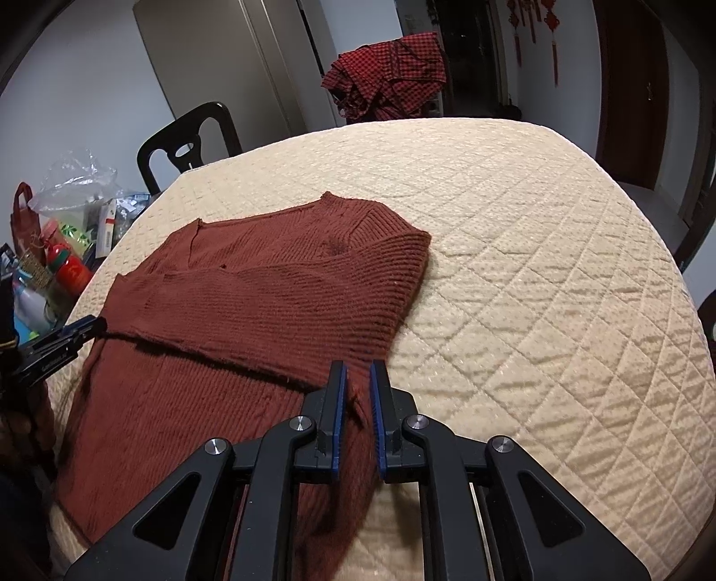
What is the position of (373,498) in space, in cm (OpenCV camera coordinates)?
(0.8, 8.7, 9.8)

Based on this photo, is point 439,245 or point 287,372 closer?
point 287,372

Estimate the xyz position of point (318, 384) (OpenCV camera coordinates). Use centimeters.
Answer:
(-1.8, 4.1, 12.8)

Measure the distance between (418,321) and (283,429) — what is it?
0.329 ft

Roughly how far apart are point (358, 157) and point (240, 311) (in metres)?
0.26

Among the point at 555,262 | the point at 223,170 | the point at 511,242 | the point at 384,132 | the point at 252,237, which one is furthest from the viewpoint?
the point at 223,170

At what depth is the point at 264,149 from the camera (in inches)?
19.17

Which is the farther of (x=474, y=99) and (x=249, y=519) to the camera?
(x=474, y=99)

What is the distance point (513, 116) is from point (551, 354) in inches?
127.99

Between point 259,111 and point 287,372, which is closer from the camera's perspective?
point 287,372

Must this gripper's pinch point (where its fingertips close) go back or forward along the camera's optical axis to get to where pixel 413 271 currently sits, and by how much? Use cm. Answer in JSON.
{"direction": "forward", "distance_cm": 2.6}

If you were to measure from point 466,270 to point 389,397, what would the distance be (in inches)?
4.31

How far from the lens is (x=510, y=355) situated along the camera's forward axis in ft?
0.41

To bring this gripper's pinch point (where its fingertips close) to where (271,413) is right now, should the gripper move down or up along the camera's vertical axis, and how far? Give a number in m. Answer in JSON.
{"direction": "down", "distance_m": 0.021}

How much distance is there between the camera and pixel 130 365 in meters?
0.18

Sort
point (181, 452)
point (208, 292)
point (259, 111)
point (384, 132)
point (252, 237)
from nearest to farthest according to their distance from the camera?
point (181, 452)
point (208, 292)
point (252, 237)
point (384, 132)
point (259, 111)

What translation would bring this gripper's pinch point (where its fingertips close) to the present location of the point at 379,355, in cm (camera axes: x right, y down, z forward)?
(1.1, -0.9, 0.4)

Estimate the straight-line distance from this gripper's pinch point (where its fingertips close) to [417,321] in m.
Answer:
0.05

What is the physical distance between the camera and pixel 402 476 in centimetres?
6.5

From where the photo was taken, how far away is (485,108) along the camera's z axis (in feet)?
7.70

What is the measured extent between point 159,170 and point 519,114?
321.0 cm

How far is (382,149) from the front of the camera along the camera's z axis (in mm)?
331

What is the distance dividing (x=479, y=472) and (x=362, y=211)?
0.20 meters

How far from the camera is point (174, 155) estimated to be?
0.67 metres

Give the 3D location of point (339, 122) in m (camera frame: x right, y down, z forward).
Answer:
(-0.082, -0.928, 1.221)

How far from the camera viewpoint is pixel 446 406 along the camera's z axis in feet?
0.39

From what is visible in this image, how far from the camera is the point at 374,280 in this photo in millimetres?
156
